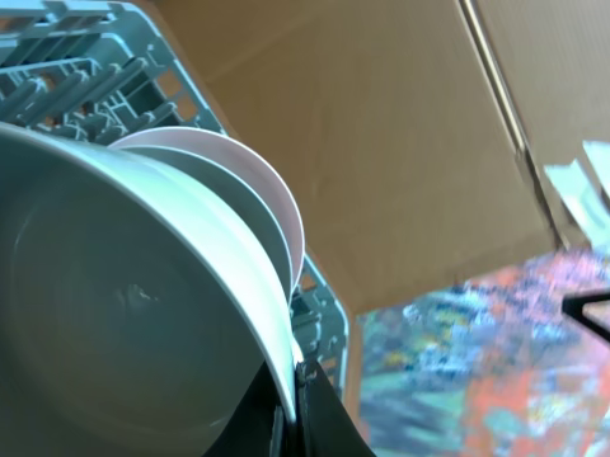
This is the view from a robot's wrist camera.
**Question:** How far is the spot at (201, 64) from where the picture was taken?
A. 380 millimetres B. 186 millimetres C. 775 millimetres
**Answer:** C

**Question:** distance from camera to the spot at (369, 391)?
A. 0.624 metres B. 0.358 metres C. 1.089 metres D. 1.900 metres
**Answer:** C

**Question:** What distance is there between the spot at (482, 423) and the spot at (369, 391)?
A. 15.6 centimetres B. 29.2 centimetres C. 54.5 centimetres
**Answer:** B

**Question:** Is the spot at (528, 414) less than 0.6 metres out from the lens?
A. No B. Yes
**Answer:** A

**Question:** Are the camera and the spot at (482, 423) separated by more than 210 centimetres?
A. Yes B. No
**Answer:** B

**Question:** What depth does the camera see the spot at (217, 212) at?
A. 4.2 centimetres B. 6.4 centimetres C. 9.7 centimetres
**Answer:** C

